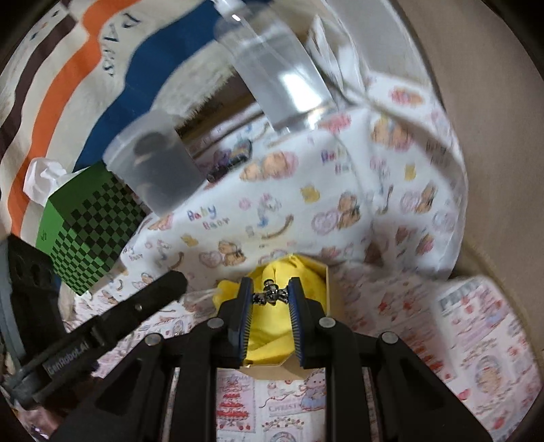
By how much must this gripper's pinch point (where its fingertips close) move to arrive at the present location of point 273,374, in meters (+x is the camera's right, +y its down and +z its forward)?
(0.001, 0.080, 0.009)

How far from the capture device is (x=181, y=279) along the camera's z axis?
133mm

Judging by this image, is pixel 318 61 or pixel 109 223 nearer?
pixel 318 61

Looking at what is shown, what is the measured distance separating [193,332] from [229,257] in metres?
0.16

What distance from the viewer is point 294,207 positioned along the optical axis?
0.600ft

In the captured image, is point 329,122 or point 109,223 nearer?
point 329,122

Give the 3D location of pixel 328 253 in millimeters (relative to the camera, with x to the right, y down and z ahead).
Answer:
(62, 25, 216)

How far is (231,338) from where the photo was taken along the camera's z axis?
0.242ft

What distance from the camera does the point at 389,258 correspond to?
0.632ft

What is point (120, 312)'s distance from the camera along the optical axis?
3.52 inches

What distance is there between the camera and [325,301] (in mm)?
158

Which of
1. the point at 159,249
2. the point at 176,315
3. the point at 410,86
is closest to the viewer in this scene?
the point at 410,86

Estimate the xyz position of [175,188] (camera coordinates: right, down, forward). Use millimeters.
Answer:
(-102, -44, 205)

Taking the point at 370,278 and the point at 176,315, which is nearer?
the point at 370,278

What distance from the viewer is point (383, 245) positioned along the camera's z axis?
0.18 meters

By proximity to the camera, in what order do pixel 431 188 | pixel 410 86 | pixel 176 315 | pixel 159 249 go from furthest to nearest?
pixel 176 315
pixel 159 249
pixel 431 188
pixel 410 86

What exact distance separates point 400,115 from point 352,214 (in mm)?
107

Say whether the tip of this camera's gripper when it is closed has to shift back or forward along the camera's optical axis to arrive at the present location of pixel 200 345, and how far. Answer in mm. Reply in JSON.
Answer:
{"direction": "back", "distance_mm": 65}

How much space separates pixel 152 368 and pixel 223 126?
27.2 centimetres

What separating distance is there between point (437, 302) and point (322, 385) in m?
0.12

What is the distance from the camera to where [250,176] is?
0.17 meters

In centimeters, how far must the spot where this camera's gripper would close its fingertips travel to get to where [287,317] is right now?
7.0

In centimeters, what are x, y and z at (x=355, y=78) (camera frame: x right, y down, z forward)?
(7.1, -12.7, 13.0)

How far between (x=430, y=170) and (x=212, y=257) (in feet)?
0.85

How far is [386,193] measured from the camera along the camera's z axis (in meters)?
0.17

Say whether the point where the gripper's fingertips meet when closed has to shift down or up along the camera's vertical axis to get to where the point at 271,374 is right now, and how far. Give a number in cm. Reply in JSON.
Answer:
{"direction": "down", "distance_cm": 8.1}

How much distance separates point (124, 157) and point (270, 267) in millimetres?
199
